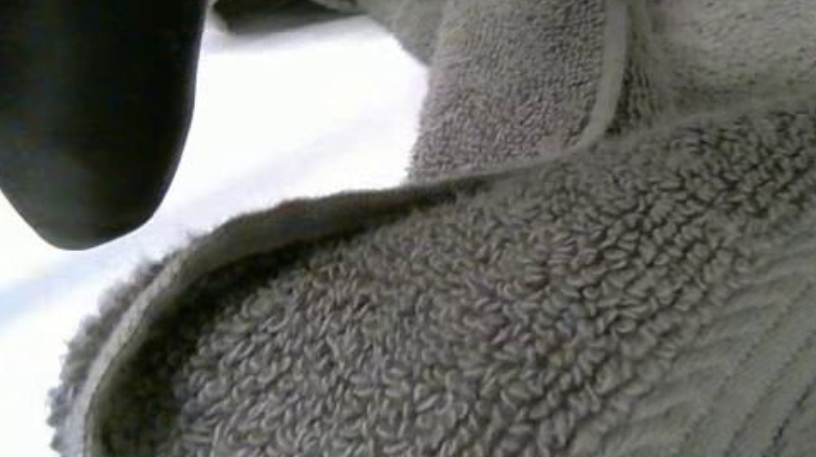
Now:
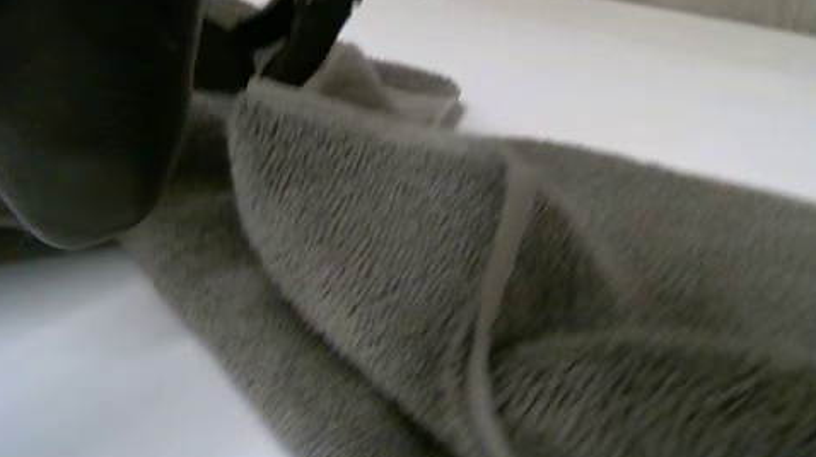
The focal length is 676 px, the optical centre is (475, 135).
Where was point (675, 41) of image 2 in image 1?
out of view
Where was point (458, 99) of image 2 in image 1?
out of view
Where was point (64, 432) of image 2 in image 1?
[337, 128]
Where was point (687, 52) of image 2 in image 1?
out of view
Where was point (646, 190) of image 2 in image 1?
out of view
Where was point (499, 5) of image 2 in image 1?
out of view
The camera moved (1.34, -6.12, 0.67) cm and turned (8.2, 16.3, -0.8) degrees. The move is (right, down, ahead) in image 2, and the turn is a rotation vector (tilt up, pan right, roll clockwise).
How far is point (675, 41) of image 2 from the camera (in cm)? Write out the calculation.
Same point in image 1: out of view, so can't triangulate
Estimated depth: about 63.7 cm
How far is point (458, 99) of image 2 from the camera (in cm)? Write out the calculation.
Same point in image 1: out of view, so can't triangulate
Estimated depth: about 46.1 cm
